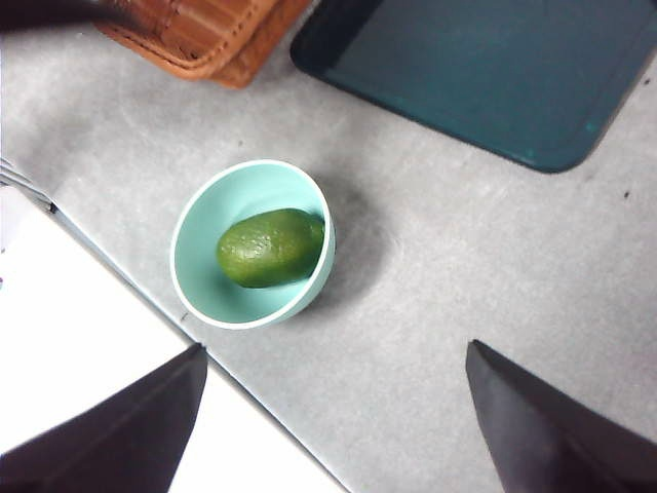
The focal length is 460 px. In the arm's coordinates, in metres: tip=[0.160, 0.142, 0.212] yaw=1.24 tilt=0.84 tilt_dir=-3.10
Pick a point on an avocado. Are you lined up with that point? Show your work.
Avocado: at (272, 247)
Going straight down, the gripper lands at: (449, 404)
Offset right in the image ≈ -0.099 m
Offset up in the image ≈ 0.096 m
Image right, in the arm's axes = (cos(yaw), sin(yaw)) = (cos(1.24), sin(1.24)) = (0.325, 0.946)
Image up, in the arm's axes = (-sin(yaw), cos(yaw)) = (-0.946, 0.325)
Move = offset right × image right + offset up × image up = -0.099 × (0.325, 0.946) + 0.096 × (-0.946, 0.325) = (-0.123, -0.062) m
Goal = tip + move = (0.160, 0.142) + (-0.123, -0.062) = (0.037, 0.080) m
Distance to move = √((-0.123)² + (-0.062)²) = 0.138 m
Lined up (within 0.02 m)? 0.138 ≥ 0.02, so no
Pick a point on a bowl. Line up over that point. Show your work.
Bowl: at (200, 241)
Going straight down, the gripper lands at: (449, 404)
Offset right in the image ≈ -0.163 m
Offset up in the image ≈ 0.112 m
Image right, in the arm's axes = (cos(yaw), sin(yaw)) = (cos(1.24), sin(1.24)) = (0.325, 0.946)
Image up, in the arm's axes = (-sin(yaw), cos(yaw)) = (-0.946, 0.325)
Move = offset right × image right + offset up × image up = -0.163 × (0.325, 0.946) + 0.112 × (-0.946, 0.325) = (-0.159, -0.118) m
Goal = tip + move = (0.160, 0.142) + (-0.159, -0.118) = (0.001, 0.024) m
Distance to move = √((-0.159)² + (-0.118)²) = 0.198 m
Already lined up (within 0.02 m)? 0.198 ≥ 0.02, so no
